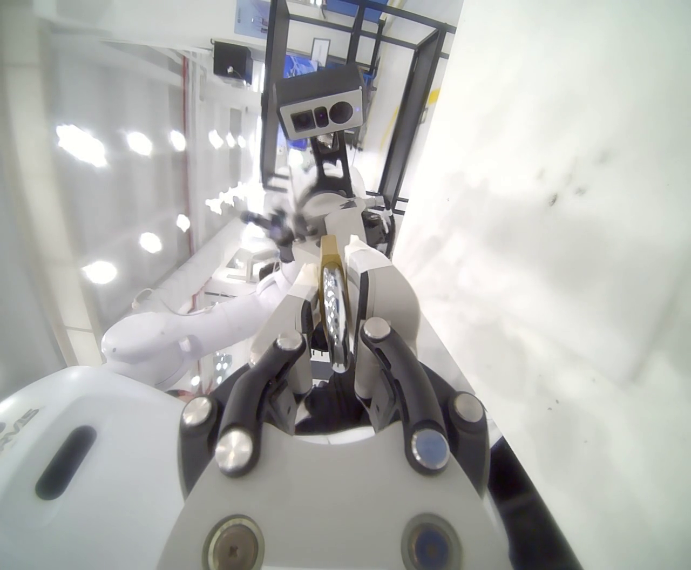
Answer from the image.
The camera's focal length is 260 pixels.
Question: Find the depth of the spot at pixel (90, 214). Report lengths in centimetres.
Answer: Roughly 321.3 cm from the viewpoint.

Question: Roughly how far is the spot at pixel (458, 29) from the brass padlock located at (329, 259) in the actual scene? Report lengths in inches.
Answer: Just about 22.4 in.

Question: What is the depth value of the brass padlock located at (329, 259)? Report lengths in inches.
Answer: That's 4.8 in.

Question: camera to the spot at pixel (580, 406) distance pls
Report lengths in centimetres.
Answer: Approximately 17.6 cm.

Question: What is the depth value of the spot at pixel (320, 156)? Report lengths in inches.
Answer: That's 9.9 in.

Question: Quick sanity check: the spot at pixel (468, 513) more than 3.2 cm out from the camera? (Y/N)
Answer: Y

